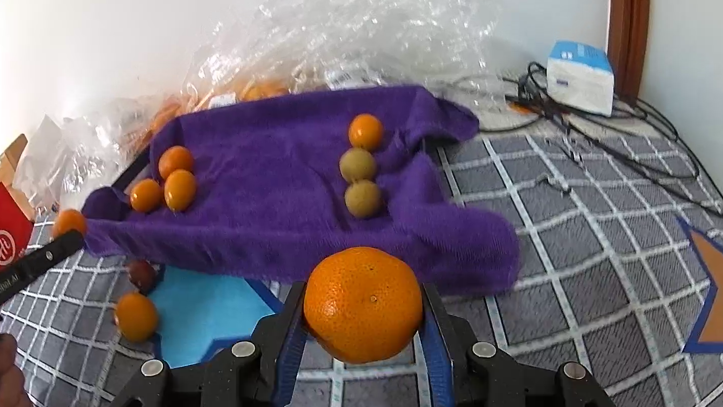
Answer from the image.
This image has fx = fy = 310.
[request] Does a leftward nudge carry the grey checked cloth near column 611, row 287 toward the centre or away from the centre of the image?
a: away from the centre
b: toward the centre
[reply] b
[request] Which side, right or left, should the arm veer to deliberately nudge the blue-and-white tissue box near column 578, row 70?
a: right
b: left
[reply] a
